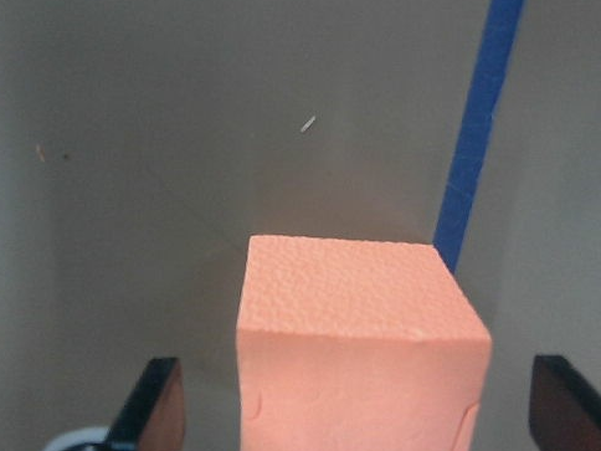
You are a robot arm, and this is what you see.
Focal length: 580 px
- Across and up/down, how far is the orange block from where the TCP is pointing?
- 0.001 meters right, then 0.017 meters up
